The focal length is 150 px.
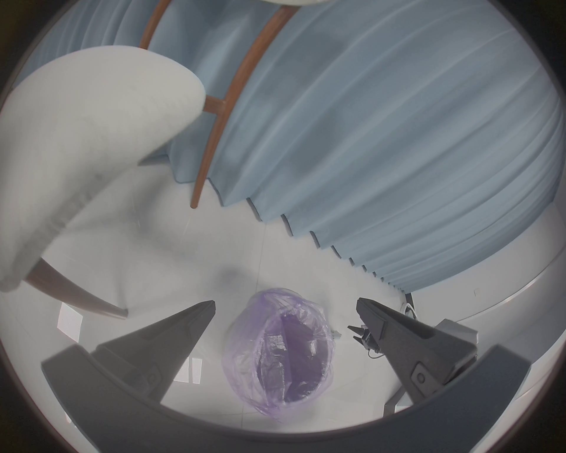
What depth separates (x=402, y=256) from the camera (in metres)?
0.910

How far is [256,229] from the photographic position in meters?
0.666

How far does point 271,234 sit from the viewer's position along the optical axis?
2.317 feet

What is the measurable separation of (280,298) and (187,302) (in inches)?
11.41

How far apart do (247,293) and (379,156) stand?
652 millimetres

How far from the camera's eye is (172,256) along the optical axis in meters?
0.408

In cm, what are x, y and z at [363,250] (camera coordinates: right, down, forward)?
(48.4, 14.1, 84.3)

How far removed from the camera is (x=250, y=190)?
595 millimetres

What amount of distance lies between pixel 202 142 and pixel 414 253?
134.4 cm

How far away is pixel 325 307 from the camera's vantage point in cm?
70.2

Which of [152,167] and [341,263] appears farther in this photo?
[341,263]

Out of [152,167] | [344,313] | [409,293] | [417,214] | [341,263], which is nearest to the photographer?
[152,167]

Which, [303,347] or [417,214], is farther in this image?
[417,214]

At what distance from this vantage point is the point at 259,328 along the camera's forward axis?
0.251 metres

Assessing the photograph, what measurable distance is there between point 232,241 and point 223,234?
0.144ft

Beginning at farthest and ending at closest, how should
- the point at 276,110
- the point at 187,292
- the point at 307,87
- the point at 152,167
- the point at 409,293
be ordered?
the point at 409,293, the point at 152,167, the point at 187,292, the point at 276,110, the point at 307,87

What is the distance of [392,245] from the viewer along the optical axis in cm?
81.6

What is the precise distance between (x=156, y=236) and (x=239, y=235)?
0.984 feet

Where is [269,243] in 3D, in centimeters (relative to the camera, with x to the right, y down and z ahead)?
(-5.8, 7.2, 67.5)

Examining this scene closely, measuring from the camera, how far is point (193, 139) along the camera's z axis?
38.7 centimetres

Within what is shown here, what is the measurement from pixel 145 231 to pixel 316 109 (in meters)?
0.615

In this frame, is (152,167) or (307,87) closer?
(307,87)

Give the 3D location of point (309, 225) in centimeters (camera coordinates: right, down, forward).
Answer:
(11.9, -0.7, 67.4)
